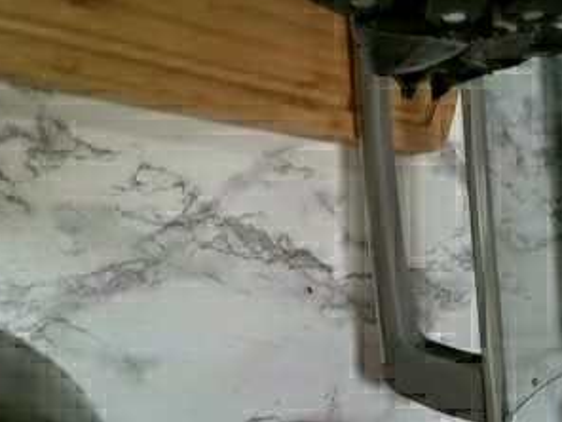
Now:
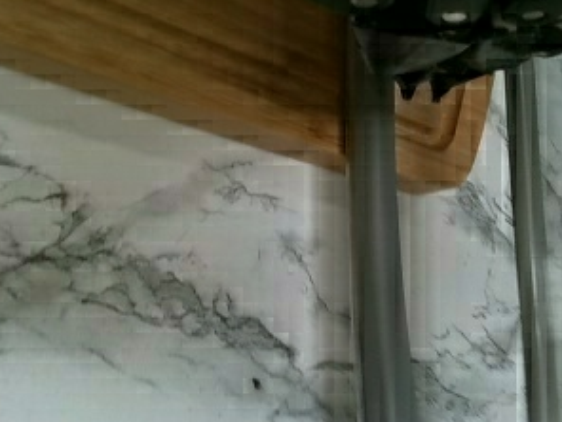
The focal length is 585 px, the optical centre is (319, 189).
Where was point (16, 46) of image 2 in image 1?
[150, 98]
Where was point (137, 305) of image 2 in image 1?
[233, 246]
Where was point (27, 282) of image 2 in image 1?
[169, 238]
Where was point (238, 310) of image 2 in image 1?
[293, 245]
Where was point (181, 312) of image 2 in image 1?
[259, 249]
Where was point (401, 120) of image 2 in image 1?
[395, 108]
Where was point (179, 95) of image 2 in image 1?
[248, 114]
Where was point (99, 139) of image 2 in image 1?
[198, 144]
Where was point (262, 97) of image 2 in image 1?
[300, 106]
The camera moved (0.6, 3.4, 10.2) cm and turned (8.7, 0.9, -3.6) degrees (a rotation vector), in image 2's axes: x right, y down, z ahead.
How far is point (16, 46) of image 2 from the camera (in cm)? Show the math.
In image 1: (150, 98)
Lens distortion: small
With the camera's turn undone = (150, 98) rotated by (-8.7, -0.9, 3.6) degrees = (146, 177)
Disparity in y = 177 - 46 = 131 px
Pixels from centre = 177 - 189 = -12 px
Depth = (focal length * move down - pixels from centre * move ahead) / disparity = (585 * 3.4 - (-12) * 10.2) / 131 = (1989 - (-122.4)) / 131 = 2111.4 / 131 = 16.1 cm
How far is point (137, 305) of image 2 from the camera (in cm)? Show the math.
In image 1: (233, 246)
Lens distortion: small
With the camera's turn undone = (233, 246) rotated by (-8.7, -0.9, 3.6) degrees = (215, 332)
Disparity in x = 215 - 137 = 78 px
Pixels from centre = 215 - 319 = -104 px
Depth = (focal length * move right - pixels from centre * move ahead) / disparity = (585 * 0.6 - (-104) * 10.2) / 78 = (351 - (-1060.8)) / 78 = 1411.8 / 78 = 18.1 cm
